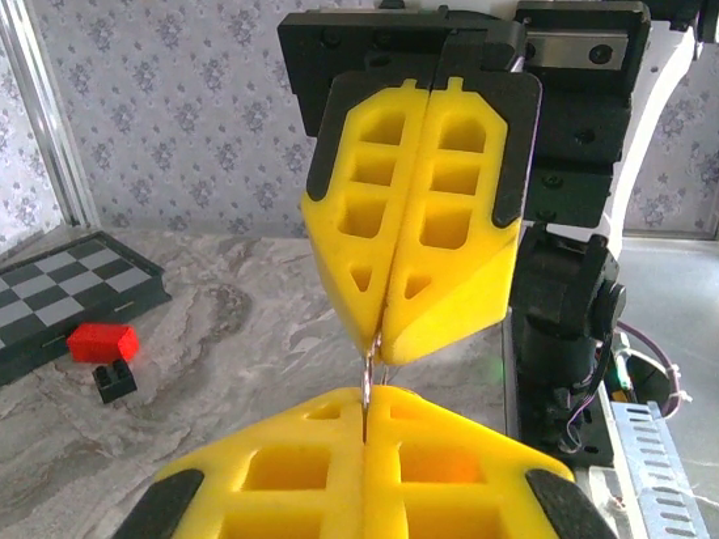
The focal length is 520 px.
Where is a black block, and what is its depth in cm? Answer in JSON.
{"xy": [114, 380], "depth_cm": 48.7}
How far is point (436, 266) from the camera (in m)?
0.108
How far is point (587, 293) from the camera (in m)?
0.380
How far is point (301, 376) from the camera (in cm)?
50.5
